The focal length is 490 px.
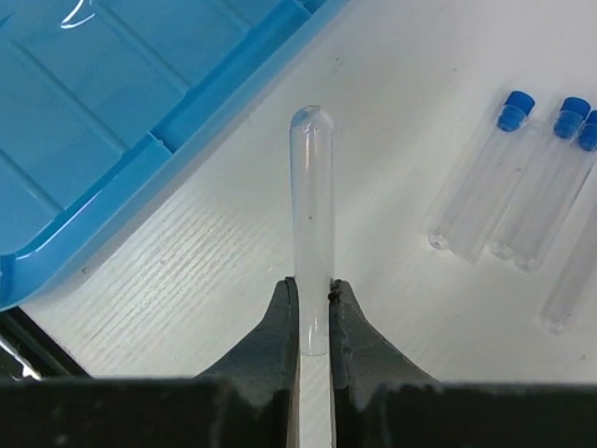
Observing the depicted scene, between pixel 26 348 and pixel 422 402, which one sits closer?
pixel 422 402

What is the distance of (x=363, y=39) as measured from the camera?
0.785 ft

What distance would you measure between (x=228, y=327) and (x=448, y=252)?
0.357ft

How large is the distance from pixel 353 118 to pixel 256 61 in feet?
0.177

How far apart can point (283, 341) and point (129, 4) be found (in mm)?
207

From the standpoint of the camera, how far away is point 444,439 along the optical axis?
3.1cm

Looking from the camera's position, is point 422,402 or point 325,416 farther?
point 325,416

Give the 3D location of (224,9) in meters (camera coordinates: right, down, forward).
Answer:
(-0.035, -0.103, 0.236)

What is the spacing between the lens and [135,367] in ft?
0.741

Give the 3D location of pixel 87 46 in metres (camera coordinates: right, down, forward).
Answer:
(-0.100, -0.084, 0.236)

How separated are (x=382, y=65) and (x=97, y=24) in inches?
5.44

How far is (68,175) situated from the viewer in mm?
230

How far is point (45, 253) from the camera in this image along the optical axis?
22.9 centimetres

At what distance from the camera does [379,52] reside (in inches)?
9.38

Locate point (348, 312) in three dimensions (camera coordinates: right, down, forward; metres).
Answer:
(0.012, 0.021, 0.113)

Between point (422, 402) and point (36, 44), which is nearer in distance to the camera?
point (422, 402)

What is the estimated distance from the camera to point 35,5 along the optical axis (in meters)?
0.238

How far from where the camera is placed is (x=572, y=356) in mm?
218

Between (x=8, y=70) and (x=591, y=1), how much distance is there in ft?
0.941

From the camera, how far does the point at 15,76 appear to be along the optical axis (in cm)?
23.5

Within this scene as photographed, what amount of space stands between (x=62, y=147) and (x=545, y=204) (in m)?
0.230
